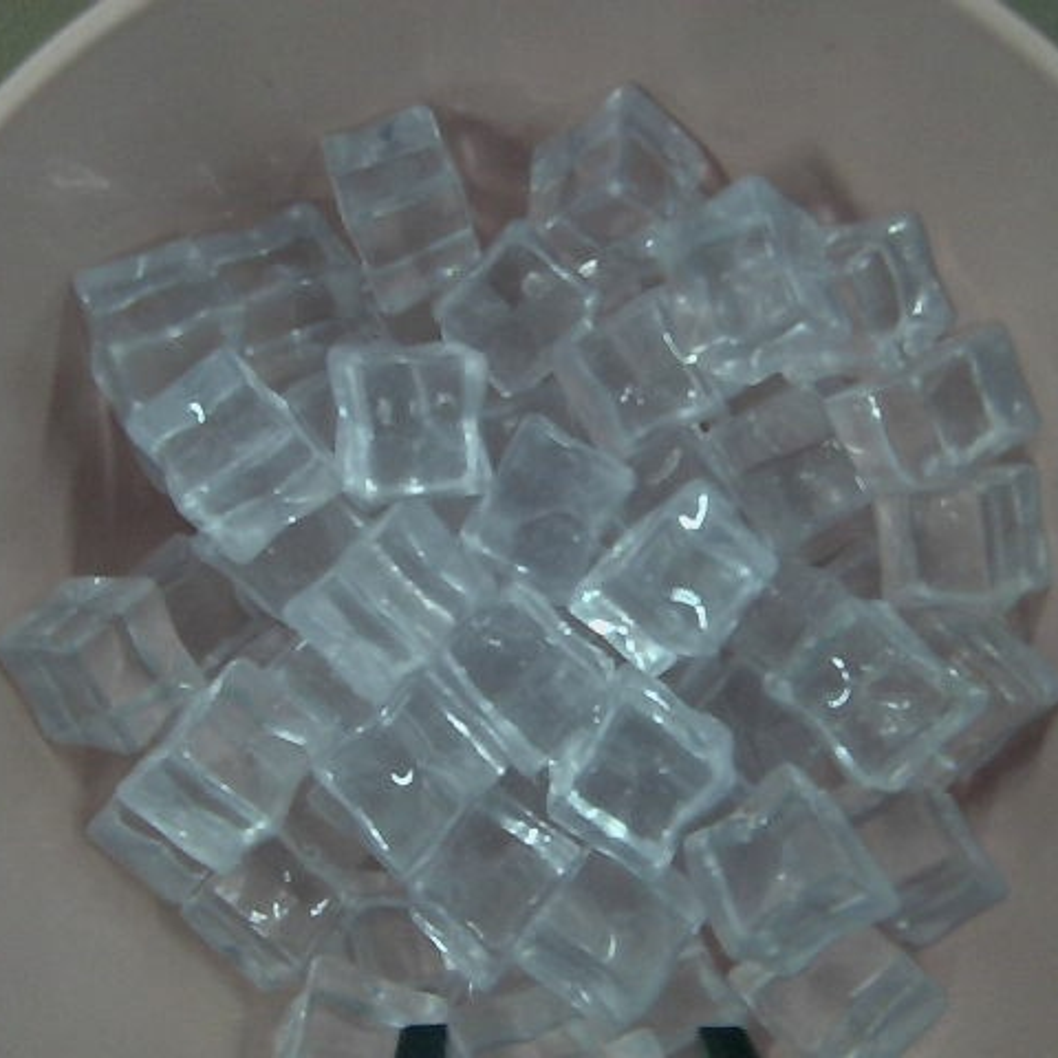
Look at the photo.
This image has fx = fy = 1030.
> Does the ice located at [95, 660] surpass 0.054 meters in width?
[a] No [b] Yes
[a] No
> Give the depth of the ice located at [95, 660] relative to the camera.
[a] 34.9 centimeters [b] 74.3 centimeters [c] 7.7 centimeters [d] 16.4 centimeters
[d] 16.4 centimeters
